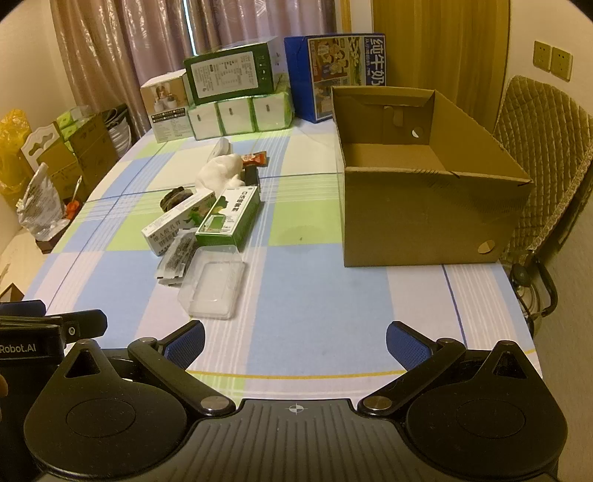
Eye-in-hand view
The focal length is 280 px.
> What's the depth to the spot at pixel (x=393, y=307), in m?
0.283 m
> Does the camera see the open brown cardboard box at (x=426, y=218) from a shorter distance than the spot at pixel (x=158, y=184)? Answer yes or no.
yes
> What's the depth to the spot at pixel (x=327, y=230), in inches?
14.8 in
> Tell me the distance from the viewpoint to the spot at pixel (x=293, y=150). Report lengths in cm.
54.9 cm
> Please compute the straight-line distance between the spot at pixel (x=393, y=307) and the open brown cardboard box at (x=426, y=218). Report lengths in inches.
4.0 in
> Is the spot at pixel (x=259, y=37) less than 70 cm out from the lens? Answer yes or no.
no
